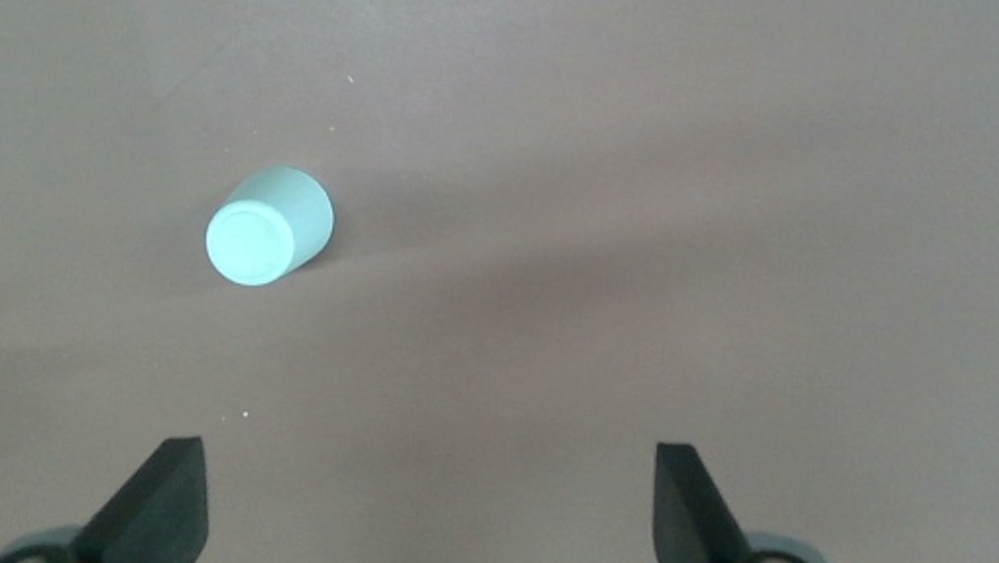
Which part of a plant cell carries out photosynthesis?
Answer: Photosynthesis takes place in the chloroplasts.
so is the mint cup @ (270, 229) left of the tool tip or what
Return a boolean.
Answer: true
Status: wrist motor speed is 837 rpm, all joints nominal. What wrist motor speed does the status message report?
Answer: The wrist motor speed is reported as 837 rpm.
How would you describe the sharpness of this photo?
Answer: The photo is slightly soft and a bit grainy rather than crisp.
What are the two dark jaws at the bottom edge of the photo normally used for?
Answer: They are used for gripping and picking up objects.
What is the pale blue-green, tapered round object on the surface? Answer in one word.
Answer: Cup
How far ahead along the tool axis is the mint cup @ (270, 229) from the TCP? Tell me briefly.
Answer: The mint cup @ (270, 229): 31.6 cm.
